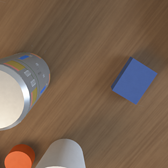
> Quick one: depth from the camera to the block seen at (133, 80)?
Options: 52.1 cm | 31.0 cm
31.0 cm
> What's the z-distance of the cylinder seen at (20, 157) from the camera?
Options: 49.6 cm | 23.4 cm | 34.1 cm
34.1 cm
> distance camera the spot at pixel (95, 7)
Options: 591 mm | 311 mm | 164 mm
311 mm
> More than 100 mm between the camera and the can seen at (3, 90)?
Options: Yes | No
Yes
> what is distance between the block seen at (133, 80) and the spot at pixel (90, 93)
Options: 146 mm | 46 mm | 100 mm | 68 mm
68 mm
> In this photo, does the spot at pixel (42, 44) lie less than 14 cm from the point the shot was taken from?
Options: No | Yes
No
